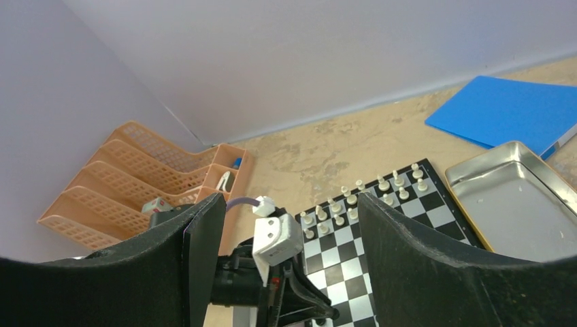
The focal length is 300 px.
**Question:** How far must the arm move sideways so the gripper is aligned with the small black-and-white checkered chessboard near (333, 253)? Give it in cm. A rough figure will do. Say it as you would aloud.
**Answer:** right seven centimetres

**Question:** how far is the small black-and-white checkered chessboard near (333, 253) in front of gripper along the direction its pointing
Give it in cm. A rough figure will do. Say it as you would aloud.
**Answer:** twelve centimetres

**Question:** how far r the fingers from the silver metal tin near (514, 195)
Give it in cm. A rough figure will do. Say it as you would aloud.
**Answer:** forty-three centimetres

